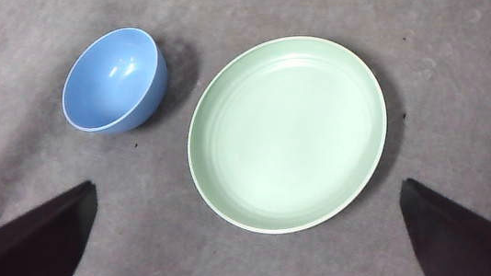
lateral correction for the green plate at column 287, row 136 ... right
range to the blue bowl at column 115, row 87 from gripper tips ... 445 millimeters
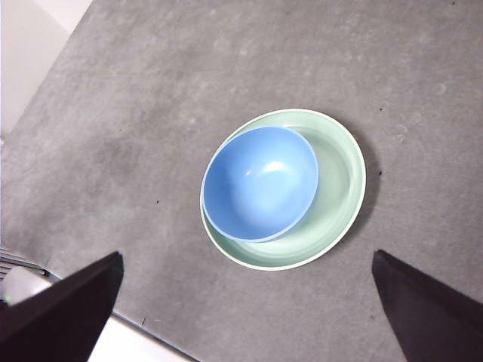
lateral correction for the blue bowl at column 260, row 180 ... right
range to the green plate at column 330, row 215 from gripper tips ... 263 millimeters
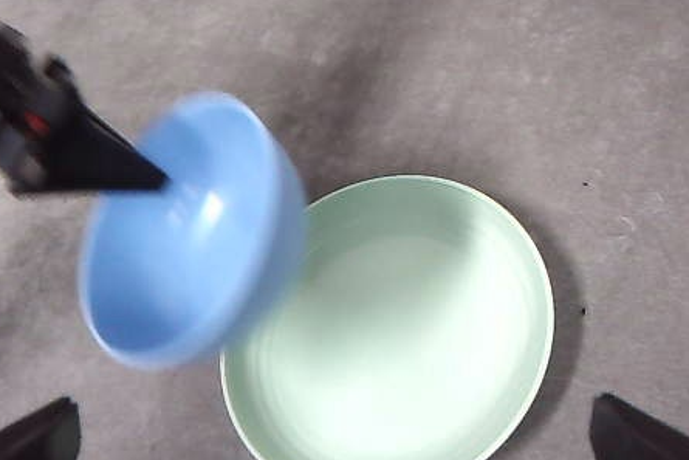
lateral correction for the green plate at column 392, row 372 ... right
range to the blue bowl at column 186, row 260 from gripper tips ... 320 millimeters
